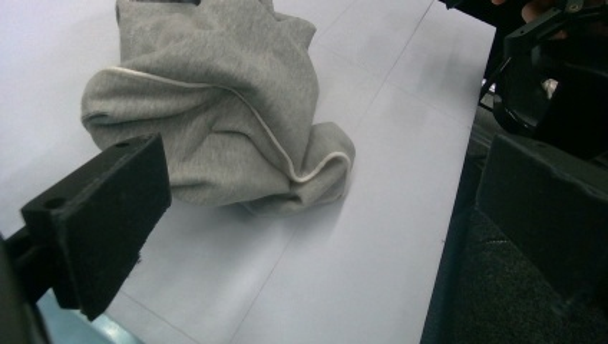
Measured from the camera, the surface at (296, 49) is 20.6 centimetres away.
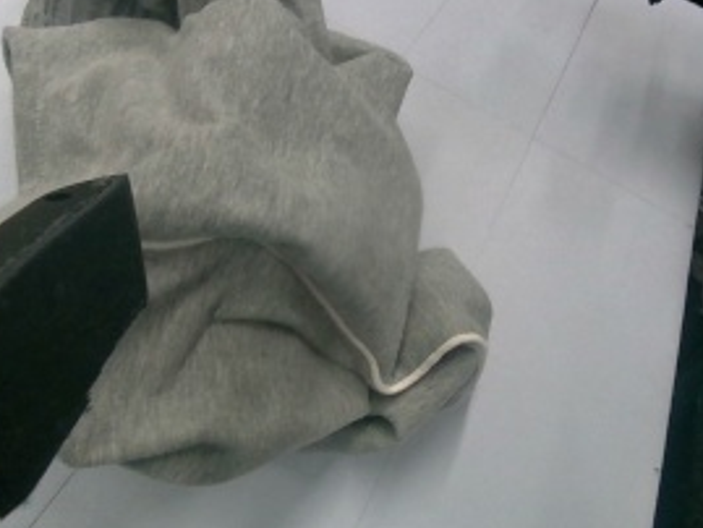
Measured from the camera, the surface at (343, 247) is 15.2 centimetres away.
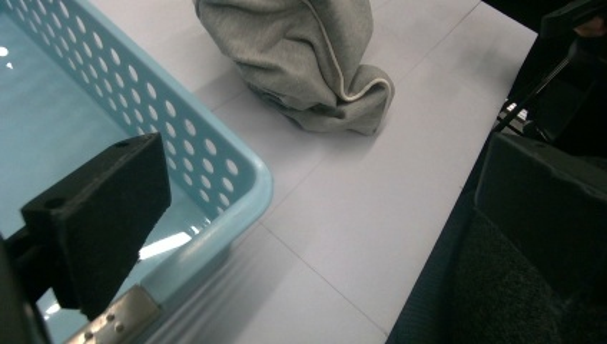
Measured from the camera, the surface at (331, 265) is 20.7 centimetres away.
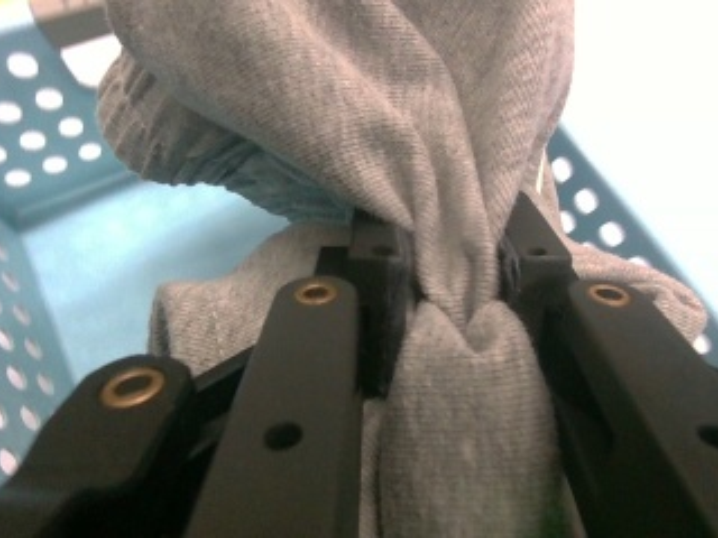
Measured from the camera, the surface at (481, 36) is 8.9 centimetres away.
